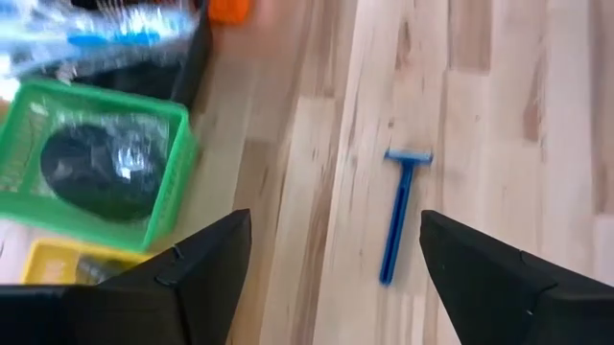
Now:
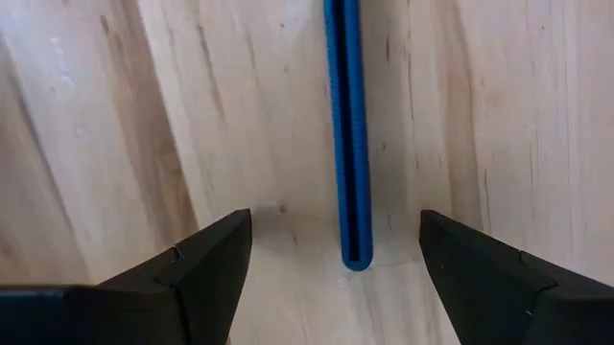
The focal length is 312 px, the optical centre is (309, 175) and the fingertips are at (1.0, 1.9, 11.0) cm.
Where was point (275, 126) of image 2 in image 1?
[368, 214]
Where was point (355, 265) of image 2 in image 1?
[384, 282]
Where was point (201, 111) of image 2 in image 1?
[343, 209]
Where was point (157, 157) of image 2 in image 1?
[319, 222]
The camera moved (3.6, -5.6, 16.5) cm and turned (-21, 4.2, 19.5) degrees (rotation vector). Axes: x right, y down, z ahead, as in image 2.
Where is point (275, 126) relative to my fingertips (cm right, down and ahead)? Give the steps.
Same point in image 1: (368, 214)
Lens distortion: small
Corrected for the turn = (368, 214) rotated by (21, -4.2, -19.5) degrees = (336, 81)
Disparity in x = 336 - 275 = 61 px
Pixels from centre = 336 - 309 = 27 px
Depth = (focal length * move right - pixels from centre * move ahead) / disparity = (312 * 3.6 - 27 * 16.5) / 61 = (1123.2 - 445.5) / 61 = 677.7 / 61 = 11.1 cm
Right of the camera = (x - centre x) * depth / focal length = (275 - 309) * 11.1 / 312 = -1.2 cm
Down from the camera = (y - centre y) * depth / focal length = (126 - 175) * 11.1 / 312 = -1.7 cm
Offset = (right, down, depth) - fingertips = (-1.2, -1.7, 11.1) - (1.0, 1.9, 11.0) = (-2.2, -3.6, 0.1) cm
If I closed now, would that point be between the fingertips? no
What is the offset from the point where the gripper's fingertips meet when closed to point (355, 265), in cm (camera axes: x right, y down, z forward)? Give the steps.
Same point in image 1: (384, 282)
Lens distortion: small
Corrected for the turn = (384, 282) rotated by (21, -4.2, -19.5) degrees = (369, 140)
Disparity in y = 140 - 265 = -125 px
Pixels from centre = 140 - 175 = -35 px
Depth = (focal length * move down - pixels from centre * move ahead) / disparity = (312 * (-5.6) - (-35) * 16.5) / (-125) = (-1747.2 - (-577.5)) / (-125) = -1169.7 / (-125) = 9.4 cm
Right of the camera = (x - centre x) * depth / focal length = (355 - 309) * 9.4 / 312 = 1.4 cm
Down from the camera = (y - centre y) * depth / focal length = (265 - 175) * 9.4 / 312 = 2.7 cm
Offset = (right, down, depth) - fingertips = (1.4, 2.7, 9.4) - (1.0, 1.9, 11.0) = (0.4, 0.8, -1.6) cm
If I closed now, would that point be between the fingertips? yes
